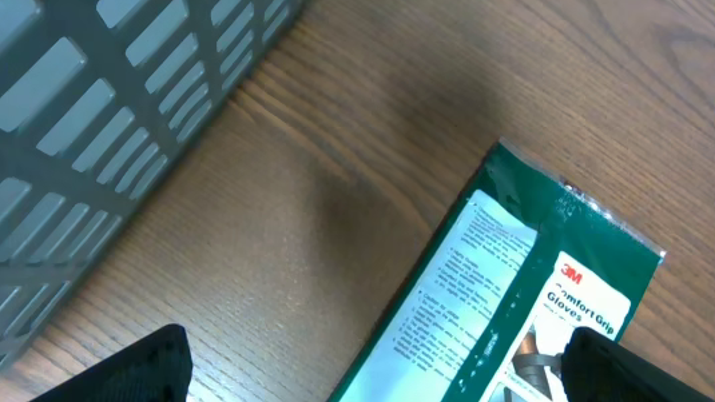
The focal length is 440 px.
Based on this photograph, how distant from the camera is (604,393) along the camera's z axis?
0.08 meters

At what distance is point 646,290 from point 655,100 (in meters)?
0.15

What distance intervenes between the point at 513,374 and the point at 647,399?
0.21 m

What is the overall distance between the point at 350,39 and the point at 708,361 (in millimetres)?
338

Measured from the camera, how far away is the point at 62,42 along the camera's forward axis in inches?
4.15

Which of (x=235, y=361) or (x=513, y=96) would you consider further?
(x=513, y=96)

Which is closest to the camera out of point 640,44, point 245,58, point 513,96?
point 245,58

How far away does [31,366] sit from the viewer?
0.24 m

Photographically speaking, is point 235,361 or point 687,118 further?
point 687,118

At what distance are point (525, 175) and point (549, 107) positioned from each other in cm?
6.1

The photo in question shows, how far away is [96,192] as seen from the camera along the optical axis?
0.17 meters

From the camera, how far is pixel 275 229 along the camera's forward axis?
272mm

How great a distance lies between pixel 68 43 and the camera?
10.8 cm

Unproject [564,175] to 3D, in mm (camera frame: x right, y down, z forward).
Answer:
(149, -18, 306)

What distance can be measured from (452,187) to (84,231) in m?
0.21

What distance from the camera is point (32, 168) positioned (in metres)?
0.12

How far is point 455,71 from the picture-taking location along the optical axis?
312 millimetres

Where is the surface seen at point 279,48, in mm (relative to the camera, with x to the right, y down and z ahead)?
(-53, -104, 298)

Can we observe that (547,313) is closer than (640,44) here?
Yes

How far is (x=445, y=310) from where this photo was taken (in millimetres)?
261

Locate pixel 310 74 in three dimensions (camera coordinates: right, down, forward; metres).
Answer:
(-0.032, -0.087, 0.297)

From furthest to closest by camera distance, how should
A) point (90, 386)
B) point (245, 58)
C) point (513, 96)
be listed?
point (513, 96)
point (245, 58)
point (90, 386)

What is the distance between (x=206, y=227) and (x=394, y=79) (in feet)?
0.53
